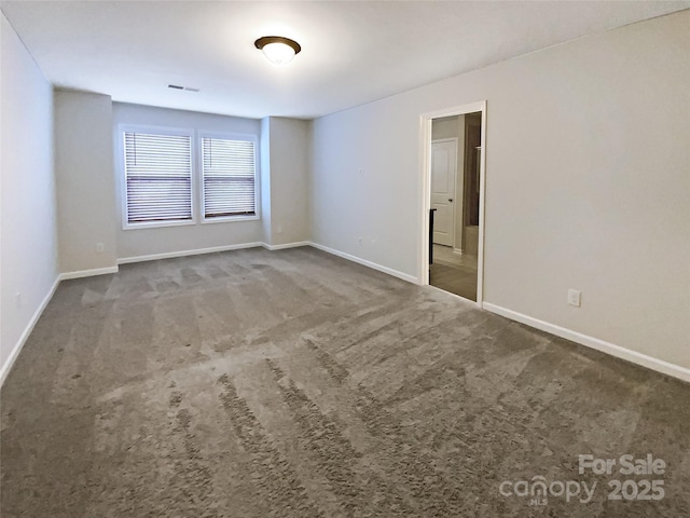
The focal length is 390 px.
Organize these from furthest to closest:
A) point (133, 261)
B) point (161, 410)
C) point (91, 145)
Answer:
point (133, 261) > point (91, 145) > point (161, 410)

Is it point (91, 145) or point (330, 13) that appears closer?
point (330, 13)

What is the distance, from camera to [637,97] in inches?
108

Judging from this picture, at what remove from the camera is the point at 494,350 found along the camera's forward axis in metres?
3.09

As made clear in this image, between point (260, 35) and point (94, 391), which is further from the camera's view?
point (260, 35)

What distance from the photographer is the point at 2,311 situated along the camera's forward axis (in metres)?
2.69

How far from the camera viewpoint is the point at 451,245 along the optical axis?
7.74 metres

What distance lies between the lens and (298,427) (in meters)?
2.13

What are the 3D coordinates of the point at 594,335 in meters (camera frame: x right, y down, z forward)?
(2.01, 0.61, 3.14)

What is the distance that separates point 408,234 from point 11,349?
4086 mm

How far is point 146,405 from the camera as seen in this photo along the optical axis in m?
2.34

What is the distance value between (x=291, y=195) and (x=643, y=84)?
5.55 meters

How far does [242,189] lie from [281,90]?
9.24 feet

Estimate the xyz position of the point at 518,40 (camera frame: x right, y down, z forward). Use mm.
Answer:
(1384, -1746, 3123)

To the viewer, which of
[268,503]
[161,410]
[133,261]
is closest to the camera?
[268,503]

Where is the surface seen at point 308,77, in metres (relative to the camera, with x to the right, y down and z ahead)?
(-0.39, -1.98, 4.26)

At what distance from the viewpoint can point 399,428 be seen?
2.12 m

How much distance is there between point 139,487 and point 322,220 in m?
5.72

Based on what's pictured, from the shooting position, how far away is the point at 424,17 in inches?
108

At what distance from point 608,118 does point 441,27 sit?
1.42 metres

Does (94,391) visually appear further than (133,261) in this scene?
No

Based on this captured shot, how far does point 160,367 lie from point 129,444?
895mm

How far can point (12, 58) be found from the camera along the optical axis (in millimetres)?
3037
